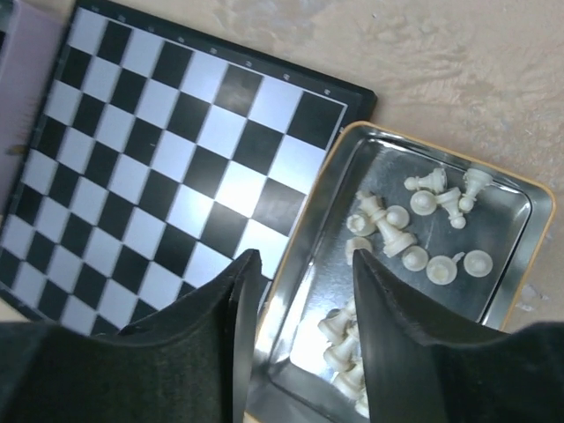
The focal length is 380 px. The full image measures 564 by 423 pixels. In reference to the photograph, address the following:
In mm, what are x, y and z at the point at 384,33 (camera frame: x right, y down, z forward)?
(70, -120, 255)

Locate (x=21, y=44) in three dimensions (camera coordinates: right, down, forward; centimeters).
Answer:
(-21.1, -13.6, 32.7)

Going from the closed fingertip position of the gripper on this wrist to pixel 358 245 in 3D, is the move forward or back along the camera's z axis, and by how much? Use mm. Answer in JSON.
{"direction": "forward", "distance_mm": 102}

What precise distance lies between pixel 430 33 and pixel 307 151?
0.365 feet

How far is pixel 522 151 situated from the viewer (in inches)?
8.69

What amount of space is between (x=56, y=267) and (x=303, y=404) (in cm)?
23.8

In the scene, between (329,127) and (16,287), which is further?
(16,287)

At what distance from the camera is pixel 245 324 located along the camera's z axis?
110 mm

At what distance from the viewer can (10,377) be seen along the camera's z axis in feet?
0.108

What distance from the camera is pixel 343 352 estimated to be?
24.3 centimetres

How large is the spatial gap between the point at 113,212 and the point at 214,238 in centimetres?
9.6

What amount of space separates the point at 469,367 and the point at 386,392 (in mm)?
43

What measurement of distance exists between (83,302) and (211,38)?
9.28 inches

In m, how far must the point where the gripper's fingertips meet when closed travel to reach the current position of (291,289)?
0.118

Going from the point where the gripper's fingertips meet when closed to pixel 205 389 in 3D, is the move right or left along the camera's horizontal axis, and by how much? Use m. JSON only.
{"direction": "left", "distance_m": 0.024}

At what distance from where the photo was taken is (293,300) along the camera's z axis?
267 mm

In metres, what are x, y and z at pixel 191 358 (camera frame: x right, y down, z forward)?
(-0.015, 0.024, 0.064)

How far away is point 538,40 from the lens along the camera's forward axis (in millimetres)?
219

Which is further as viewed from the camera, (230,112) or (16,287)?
(16,287)

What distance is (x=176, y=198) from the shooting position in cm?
29.4

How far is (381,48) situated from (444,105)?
0.059m

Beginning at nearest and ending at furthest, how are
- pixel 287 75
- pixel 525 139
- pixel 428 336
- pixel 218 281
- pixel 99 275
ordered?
pixel 428 336 < pixel 218 281 < pixel 525 139 < pixel 287 75 < pixel 99 275

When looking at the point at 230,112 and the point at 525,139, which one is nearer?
the point at 525,139

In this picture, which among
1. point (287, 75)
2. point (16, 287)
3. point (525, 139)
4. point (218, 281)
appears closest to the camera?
point (218, 281)

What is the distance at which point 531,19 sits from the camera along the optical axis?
221 mm

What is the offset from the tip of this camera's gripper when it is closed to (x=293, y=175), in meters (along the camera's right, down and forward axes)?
(-0.002, -0.042, 0.111)

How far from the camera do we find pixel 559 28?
8.48 inches
